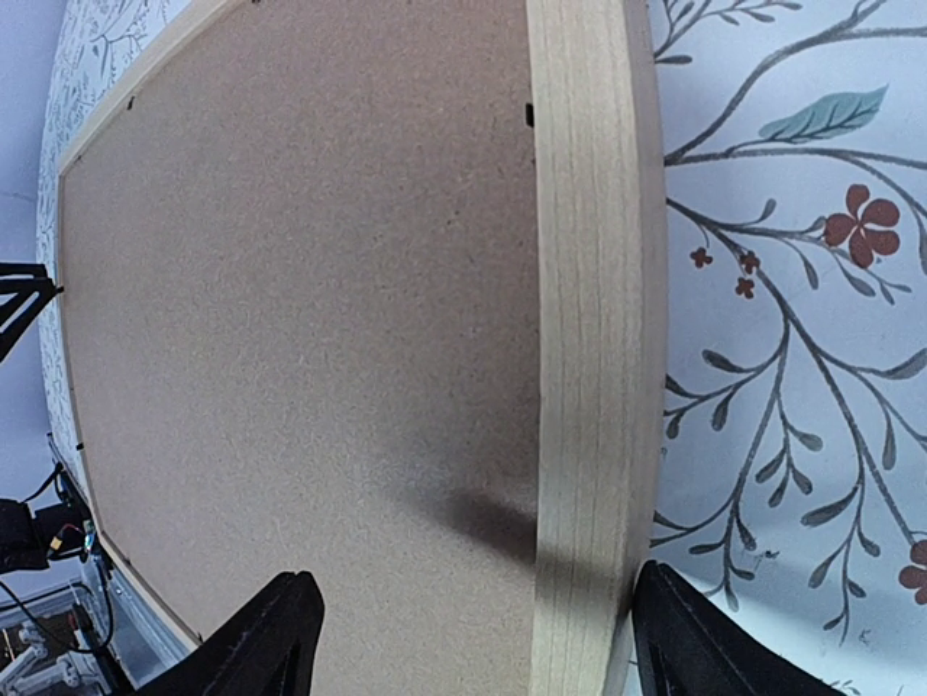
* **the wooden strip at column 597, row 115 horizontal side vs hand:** right
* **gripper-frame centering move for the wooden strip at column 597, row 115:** right by 2.1 cm and up by 9.0 cm
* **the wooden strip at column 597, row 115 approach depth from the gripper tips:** 2.4 cm
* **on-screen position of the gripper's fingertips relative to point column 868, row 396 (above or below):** below
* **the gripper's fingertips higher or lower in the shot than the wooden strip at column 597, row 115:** lower
